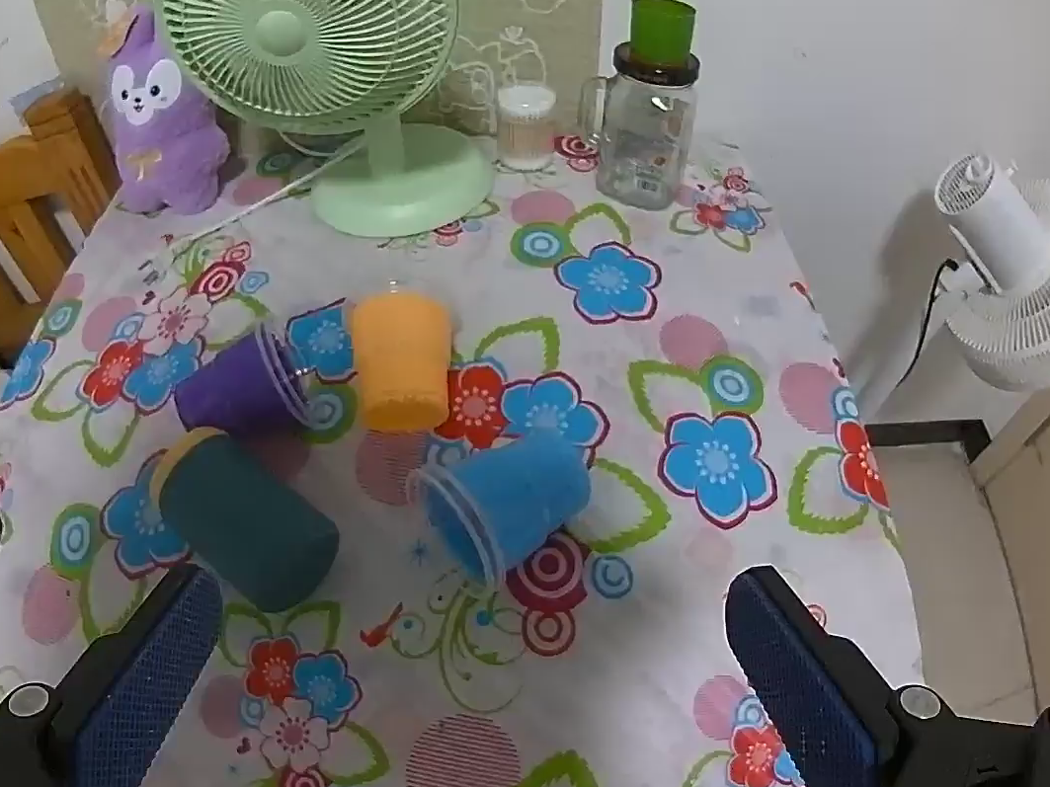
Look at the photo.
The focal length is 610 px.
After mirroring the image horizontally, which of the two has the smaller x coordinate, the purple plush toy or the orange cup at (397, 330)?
The orange cup.
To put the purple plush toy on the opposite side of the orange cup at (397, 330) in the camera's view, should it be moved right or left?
Right.
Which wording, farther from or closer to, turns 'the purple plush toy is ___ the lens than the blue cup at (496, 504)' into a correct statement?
Farther from.
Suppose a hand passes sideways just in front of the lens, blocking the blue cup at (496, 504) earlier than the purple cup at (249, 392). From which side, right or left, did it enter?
Right.
